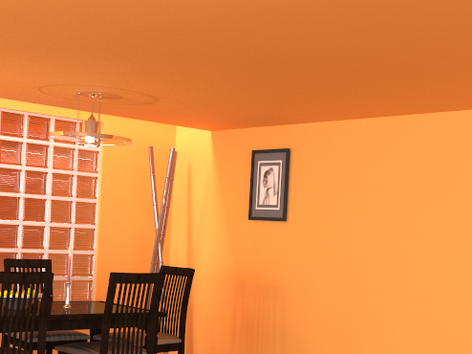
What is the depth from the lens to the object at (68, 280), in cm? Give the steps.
Edge pixels: (69, 253), (67, 310)
Real size across the view ≈ 30.4 cm
Apparent size = √((69 − 67)² + (310 − 253)²) = 57 px
Focal length ≈ 850 px
Distance from the camera = focal length × real size / apparent size = 850 × 30.4 / 57 = 453.3 cm
